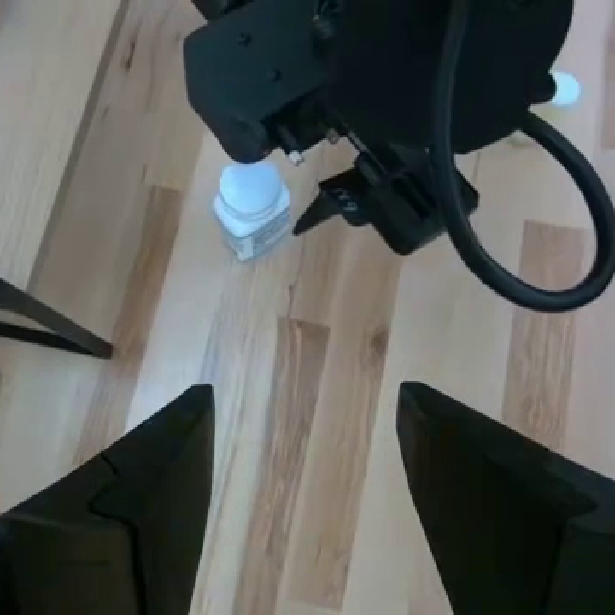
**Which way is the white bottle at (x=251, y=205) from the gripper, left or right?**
left

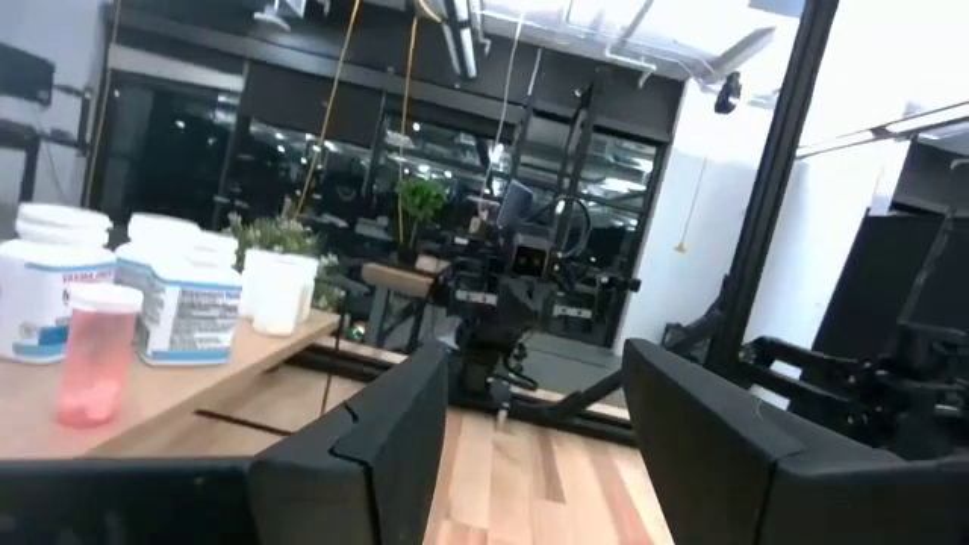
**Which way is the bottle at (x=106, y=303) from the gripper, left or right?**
left

